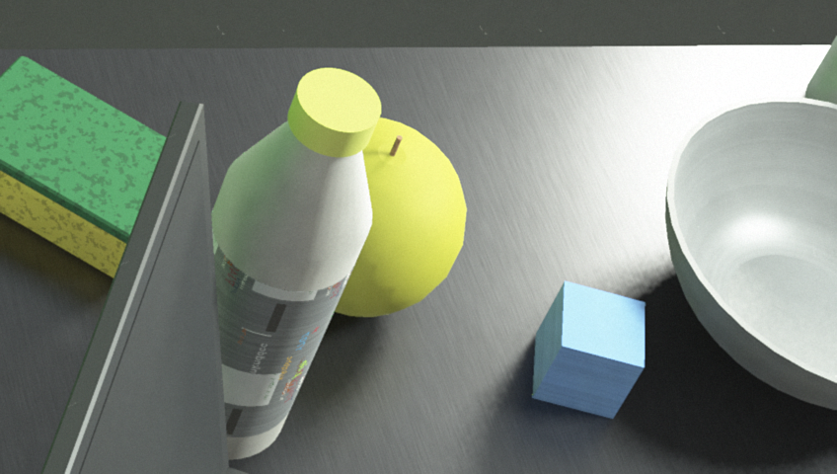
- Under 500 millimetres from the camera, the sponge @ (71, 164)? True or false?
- False.
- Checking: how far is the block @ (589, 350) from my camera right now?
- Close to 978 millimetres.
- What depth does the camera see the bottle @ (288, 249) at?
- Roughly 841 millimetres from the viewpoint.
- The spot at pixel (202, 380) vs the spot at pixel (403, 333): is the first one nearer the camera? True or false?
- True.
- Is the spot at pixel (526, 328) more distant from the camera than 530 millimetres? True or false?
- True.
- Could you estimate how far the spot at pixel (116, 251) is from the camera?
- Close to 960 millimetres.
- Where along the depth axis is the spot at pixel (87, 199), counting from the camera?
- About 957 millimetres from the camera.
